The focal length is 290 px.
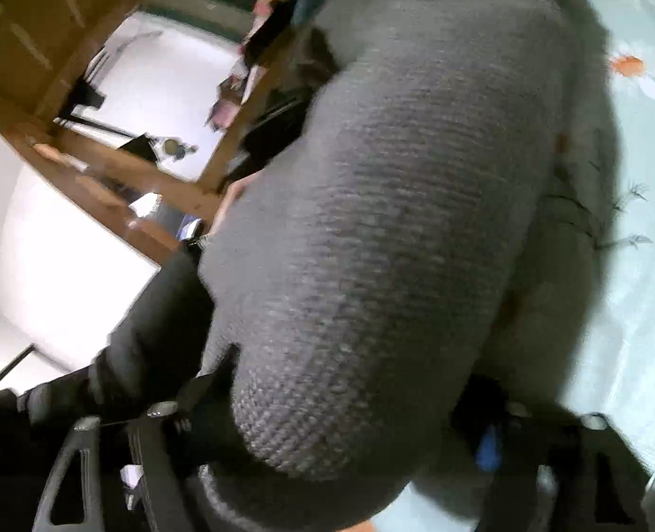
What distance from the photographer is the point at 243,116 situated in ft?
2.855

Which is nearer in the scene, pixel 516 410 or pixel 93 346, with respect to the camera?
pixel 516 410

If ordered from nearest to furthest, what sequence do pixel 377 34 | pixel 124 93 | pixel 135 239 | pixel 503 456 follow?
pixel 503 456 < pixel 377 34 < pixel 135 239 < pixel 124 93

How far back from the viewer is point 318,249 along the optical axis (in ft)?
0.229

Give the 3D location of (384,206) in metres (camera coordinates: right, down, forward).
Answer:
(0.013, -0.014, 0.066)

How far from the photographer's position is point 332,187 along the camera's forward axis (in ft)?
0.225

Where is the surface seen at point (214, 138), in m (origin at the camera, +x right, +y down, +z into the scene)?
(-0.856, -0.972, 1.950)

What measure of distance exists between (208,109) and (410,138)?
93.66 inches

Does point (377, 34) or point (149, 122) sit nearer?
point (377, 34)

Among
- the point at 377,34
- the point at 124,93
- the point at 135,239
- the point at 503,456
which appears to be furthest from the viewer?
the point at 124,93

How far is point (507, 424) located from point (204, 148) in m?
2.318

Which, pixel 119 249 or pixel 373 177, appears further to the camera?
pixel 119 249

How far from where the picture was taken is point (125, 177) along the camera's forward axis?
75.0 cm

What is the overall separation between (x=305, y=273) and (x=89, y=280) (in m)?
2.565

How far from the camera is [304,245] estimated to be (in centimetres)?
7.3

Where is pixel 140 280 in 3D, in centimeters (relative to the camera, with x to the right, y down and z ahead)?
(-142.9, 9.0, 190.4)

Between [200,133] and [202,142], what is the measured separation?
84 millimetres

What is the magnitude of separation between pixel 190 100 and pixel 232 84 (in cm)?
54.6

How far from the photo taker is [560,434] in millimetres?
55

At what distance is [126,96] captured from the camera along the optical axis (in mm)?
1646

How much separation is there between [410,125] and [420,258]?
0.109 feet

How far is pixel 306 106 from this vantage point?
0.219 m

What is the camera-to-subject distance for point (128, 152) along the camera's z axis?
2.451 feet
